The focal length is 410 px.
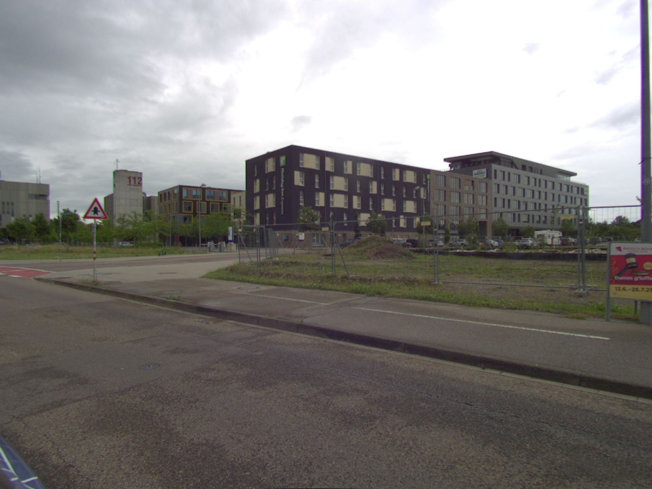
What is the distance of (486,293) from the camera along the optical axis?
35.5 ft

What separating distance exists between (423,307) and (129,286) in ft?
35.4

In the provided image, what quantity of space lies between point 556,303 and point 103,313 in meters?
10.3

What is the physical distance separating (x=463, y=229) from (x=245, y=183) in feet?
138

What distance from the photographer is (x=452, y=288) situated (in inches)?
480

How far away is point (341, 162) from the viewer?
2824 inches

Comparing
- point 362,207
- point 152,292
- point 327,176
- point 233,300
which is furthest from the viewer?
point 362,207

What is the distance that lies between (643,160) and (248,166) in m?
73.6

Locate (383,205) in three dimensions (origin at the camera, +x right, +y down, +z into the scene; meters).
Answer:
(11.05, -7.28, 78.66)

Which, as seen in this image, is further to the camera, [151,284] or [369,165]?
[369,165]

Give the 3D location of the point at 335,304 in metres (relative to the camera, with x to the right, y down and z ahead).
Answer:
(0.22, 1.34, 9.40)

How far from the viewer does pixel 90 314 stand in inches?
374

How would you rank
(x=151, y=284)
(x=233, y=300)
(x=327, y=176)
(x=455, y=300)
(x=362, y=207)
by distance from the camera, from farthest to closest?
1. (x=362, y=207)
2. (x=327, y=176)
3. (x=151, y=284)
4. (x=233, y=300)
5. (x=455, y=300)

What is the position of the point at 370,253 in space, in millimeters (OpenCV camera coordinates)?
(3346, 670, 31027)

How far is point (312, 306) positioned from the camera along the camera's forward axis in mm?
9122

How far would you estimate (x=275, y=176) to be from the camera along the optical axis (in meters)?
68.8

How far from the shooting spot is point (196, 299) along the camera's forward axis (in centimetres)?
1052

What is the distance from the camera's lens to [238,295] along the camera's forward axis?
1122 cm

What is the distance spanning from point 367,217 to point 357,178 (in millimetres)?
7288

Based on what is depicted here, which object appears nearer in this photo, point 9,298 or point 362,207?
point 9,298

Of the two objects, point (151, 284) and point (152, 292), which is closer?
point (152, 292)

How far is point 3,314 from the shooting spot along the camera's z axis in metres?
9.30

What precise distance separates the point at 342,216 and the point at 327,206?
147 inches
